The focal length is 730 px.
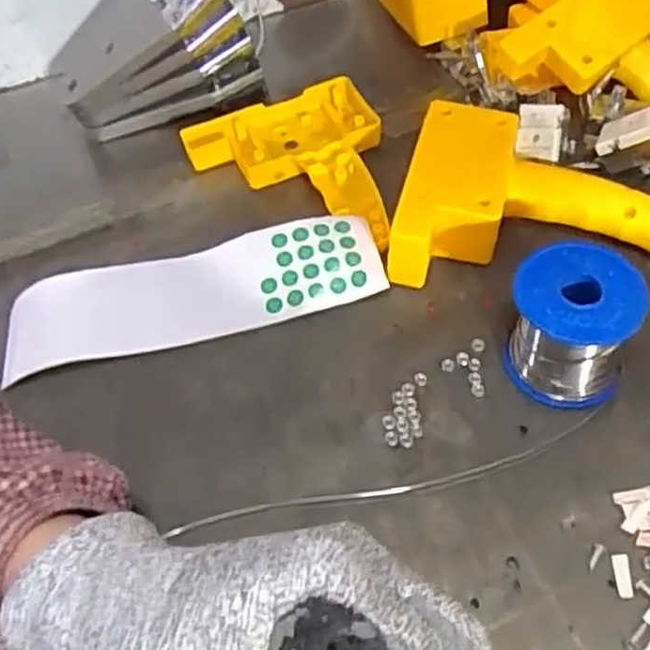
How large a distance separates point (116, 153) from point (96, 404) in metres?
0.22

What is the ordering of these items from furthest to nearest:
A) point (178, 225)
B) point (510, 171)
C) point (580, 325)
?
point (178, 225) > point (510, 171) > point (580, 325)

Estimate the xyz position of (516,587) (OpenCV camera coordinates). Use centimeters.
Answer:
(8.6, 11.7, 33.1)

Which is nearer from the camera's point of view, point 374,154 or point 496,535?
point 496,535

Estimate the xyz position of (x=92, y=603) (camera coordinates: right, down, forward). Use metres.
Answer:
(-0.071, 0.085, 0.237)

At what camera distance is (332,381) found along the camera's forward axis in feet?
1.31

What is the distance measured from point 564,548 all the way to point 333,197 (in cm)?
25.5

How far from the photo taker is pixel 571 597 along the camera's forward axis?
0.32 meters

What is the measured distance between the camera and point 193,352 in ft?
1.36

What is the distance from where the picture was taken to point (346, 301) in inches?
16.73

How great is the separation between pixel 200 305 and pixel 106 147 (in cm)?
18.2

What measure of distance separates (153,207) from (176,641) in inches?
12.73

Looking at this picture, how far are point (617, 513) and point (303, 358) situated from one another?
17.8cm

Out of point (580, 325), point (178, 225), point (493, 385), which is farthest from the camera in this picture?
point (178, 225)

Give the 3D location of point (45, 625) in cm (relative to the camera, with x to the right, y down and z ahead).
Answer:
(-8.5, 9.2, 24.0)

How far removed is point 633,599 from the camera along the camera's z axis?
12.48 inches

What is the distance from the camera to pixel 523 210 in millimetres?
436

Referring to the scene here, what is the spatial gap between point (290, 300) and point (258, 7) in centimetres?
31.5

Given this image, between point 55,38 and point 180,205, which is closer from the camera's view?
point 180,205

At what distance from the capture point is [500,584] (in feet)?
1.09

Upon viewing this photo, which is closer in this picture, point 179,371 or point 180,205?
point 179,371

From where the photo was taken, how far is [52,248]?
18.99 inches

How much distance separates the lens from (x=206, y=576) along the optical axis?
224mm
